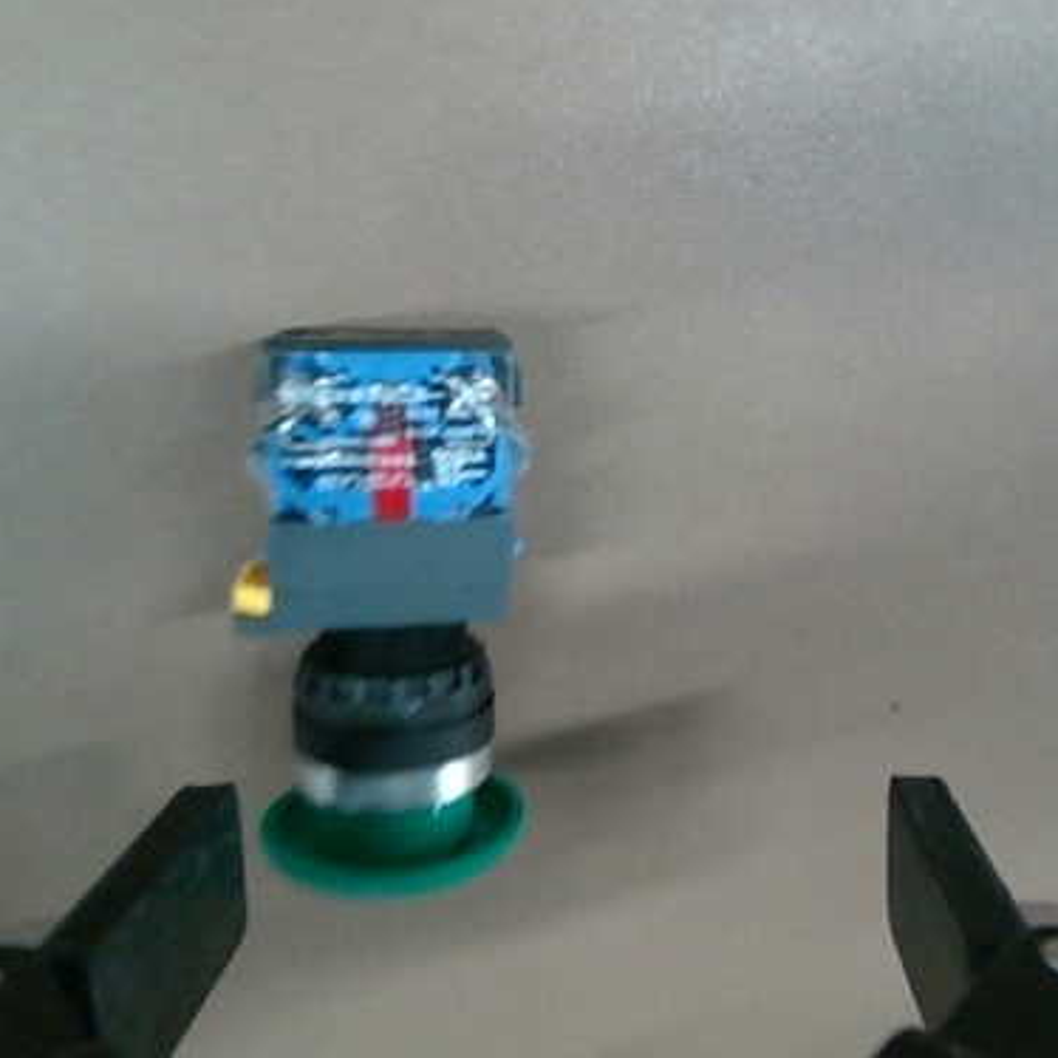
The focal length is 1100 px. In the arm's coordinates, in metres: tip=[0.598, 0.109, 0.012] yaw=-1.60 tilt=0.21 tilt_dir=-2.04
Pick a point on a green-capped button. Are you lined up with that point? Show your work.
Green-capped button: at (388, 592)
Going straight down, the gripper lands at: (553, 733)
Gap right in the image ≈ -0.024 m
Gap up in the image ≈ 0.037 m
Image right, in the arm's axes = (cos(yaw), sin(yaw)) = (cos(-1.60), sin(-1.60)) = (-0.029, -1.000)
Image up, in the arm's axes = (-sin(yaw), cos(yaw)) = (1.000, -0.029)
Move = gap right · image right + gap up · image up = -0.024 · (-0.029, -1.000) + 0.037 · (1.000, -0.029) = (0.038, 0.023) m
New position = tip + move = (0.598, 0.109) + (0.038, 0.023) = (0.636, 0.132) m
Distance to move = √(0.038² + 0.023²) = 0.044 m
Lined up (within 0.02 m)? 0.044 ≥ 0.02, so no
